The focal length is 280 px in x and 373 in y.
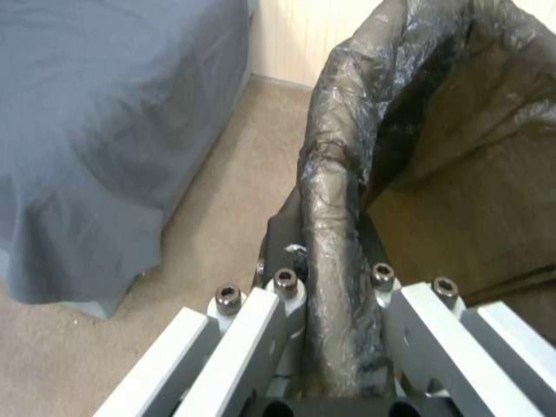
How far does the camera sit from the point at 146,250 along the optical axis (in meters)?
0.423

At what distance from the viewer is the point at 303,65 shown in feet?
3.186

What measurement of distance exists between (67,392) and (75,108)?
1.139ft

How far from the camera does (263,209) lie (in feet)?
2.289

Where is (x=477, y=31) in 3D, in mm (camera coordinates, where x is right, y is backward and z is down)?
(110, -159, -76)

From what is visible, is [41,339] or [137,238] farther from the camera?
[41,339]

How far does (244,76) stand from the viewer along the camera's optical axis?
88.4cm

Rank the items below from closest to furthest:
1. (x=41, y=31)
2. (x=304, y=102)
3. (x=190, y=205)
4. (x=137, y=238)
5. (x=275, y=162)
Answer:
(x=137, y=238), (x=41, y=31), (x=190, y=205), (x=275, y=162), (x=304, y=102)

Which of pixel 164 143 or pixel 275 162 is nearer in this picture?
pixel 164 143

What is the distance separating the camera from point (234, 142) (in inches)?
32.88

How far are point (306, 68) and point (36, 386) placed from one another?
0.921m

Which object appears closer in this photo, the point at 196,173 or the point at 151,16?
the point at 151,16

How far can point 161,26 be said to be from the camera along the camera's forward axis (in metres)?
0.520

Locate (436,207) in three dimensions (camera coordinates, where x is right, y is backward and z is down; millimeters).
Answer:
(122, -222, -3)

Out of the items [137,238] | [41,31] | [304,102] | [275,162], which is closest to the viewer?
[137,238]

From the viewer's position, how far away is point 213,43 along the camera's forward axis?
618mm

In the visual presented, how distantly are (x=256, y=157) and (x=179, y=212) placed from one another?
24.3 centimetres

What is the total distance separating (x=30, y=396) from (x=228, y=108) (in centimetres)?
59.5

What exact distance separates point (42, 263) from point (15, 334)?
0.271 meters

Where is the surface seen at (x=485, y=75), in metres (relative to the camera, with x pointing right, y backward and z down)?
(0.127, -0.175, -0.064)

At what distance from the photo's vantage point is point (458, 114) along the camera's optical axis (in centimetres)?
18.8

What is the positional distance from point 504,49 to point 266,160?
25.74 inches

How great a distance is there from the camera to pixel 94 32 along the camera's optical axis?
486 millimetres
